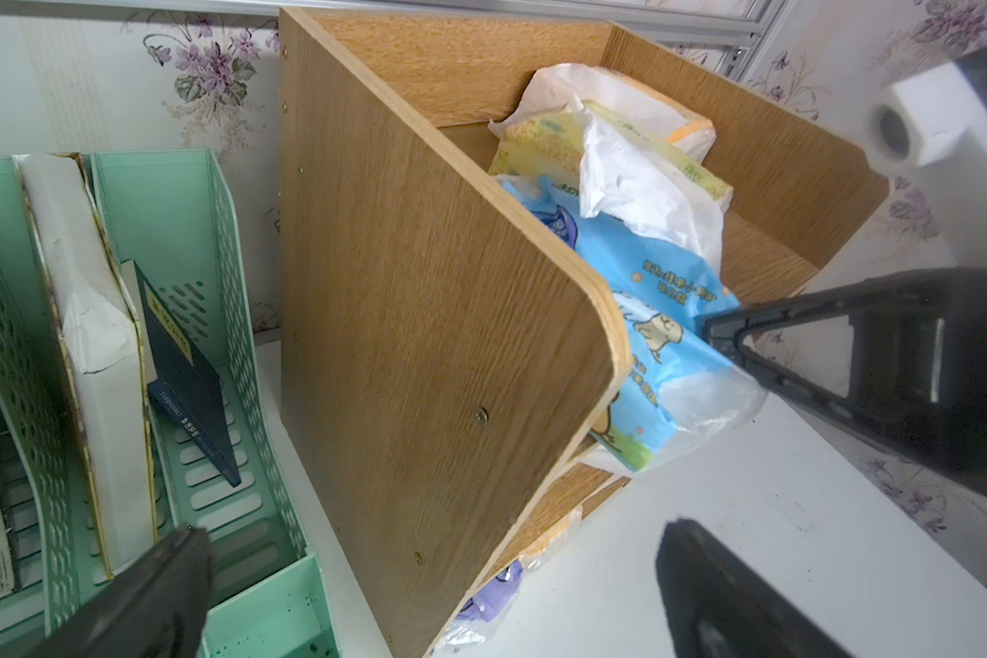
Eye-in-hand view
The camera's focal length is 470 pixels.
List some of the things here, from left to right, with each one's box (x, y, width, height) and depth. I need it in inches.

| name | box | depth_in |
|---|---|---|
| thick white book | [13, 154, 143, 422] | 9.9 |
| dark blue book | [120, 260, 121, 227] | 15.6 |
| purple plastic package | [457, 561, 68, 61] | 15.2 |

